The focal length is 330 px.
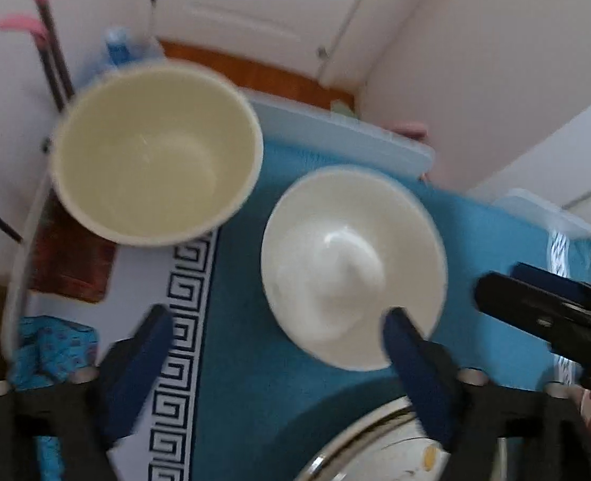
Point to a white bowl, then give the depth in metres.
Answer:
[351,261], 0.204 metres

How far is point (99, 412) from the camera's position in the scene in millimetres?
61

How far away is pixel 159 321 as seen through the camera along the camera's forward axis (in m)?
0.093

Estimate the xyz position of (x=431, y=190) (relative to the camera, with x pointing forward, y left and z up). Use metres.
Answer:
(0.247, -0.110, 0.039)

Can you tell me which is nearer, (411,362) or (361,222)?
(411,362)

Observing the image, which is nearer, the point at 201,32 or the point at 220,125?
the point at 220,125

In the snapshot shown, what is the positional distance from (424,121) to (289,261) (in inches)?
27.81

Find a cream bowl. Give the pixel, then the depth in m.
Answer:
(154,155), 0.175 m

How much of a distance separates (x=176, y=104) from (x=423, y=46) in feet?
2.858

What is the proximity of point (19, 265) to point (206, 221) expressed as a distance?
104 millimetres

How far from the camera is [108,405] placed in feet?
0.202

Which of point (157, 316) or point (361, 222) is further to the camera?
point (361, 222)

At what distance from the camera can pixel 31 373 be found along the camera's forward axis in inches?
4.71

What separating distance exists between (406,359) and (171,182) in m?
0.152

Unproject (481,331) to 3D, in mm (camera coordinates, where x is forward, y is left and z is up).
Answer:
(226, -150, -74)

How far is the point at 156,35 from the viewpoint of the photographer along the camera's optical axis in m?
0.954

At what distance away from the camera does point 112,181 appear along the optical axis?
155 mm

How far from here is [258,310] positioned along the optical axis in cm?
18.3

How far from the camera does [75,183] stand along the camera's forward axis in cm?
12.6
